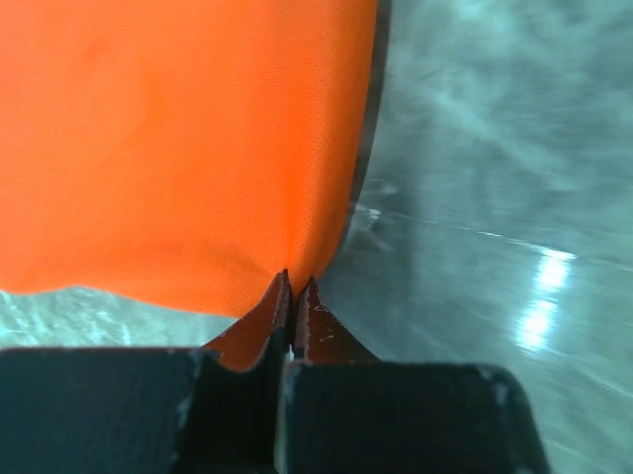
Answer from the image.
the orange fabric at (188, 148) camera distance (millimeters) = 162
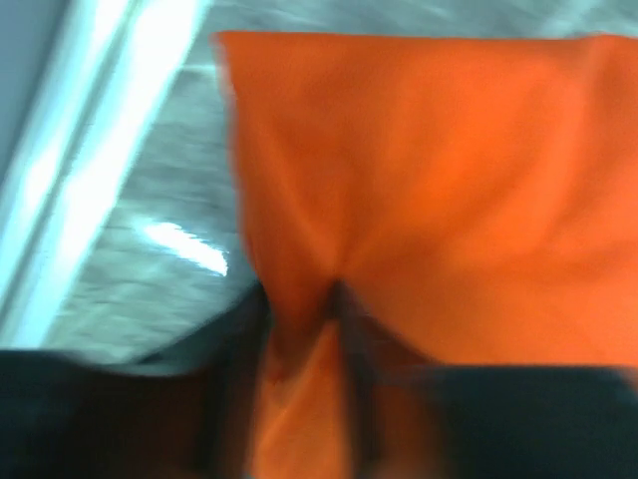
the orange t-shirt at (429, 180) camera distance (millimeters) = 133
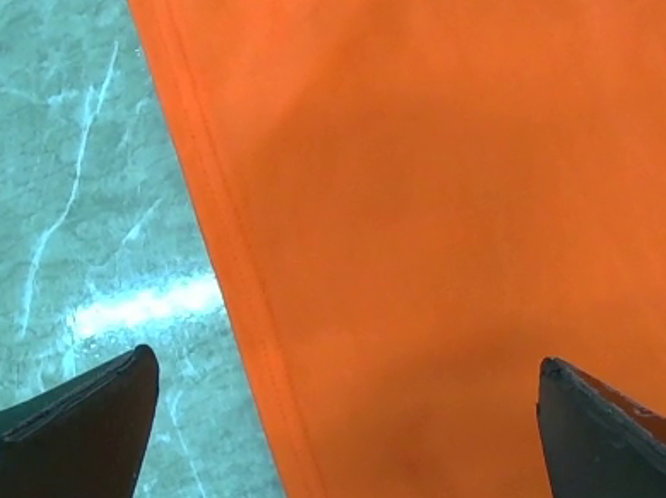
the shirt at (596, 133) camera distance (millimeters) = 291
